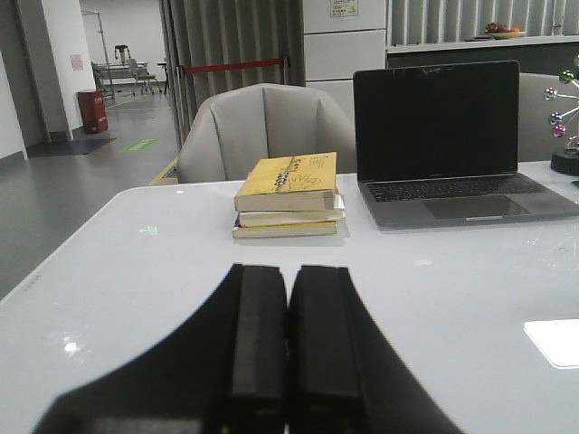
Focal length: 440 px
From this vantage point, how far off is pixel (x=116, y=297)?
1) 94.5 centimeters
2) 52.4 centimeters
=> 2
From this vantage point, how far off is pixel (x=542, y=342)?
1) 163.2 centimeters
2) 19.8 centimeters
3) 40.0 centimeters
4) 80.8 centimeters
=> 3
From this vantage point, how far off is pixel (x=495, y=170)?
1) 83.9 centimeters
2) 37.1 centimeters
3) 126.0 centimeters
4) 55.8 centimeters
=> 1
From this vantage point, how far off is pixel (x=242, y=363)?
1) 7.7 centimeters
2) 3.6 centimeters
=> 1
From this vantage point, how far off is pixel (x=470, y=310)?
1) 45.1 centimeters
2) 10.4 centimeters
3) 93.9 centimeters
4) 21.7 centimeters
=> 1
